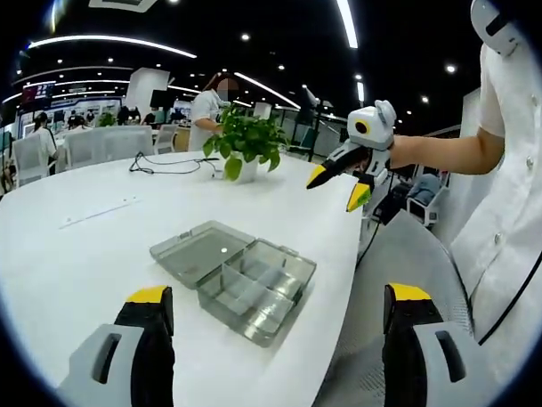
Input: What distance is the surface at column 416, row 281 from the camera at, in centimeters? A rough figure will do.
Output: Estimated at 20 cm.
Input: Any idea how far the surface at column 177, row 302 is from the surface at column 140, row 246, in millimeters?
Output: Roughly 154 mm in a straight line.
